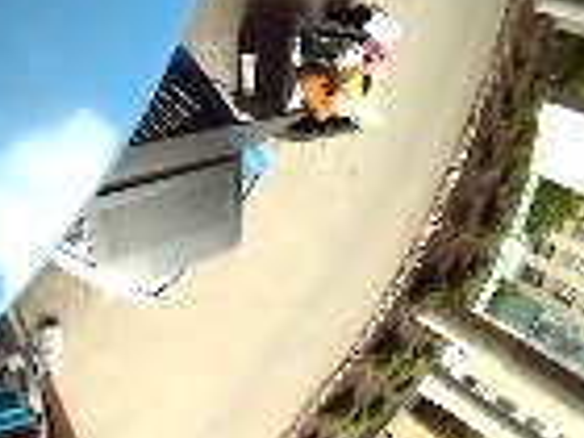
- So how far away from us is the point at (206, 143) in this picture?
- 438 mm.
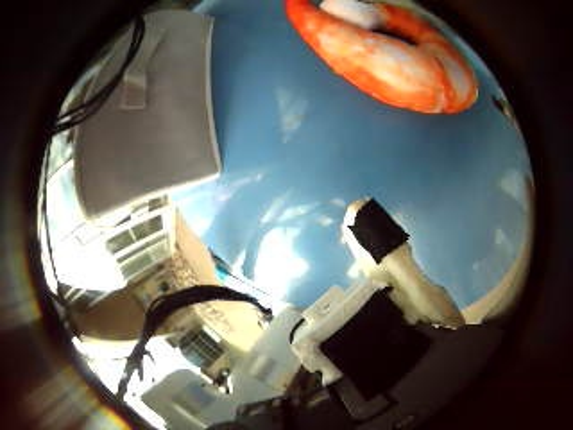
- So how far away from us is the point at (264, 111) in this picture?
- 101 mm.
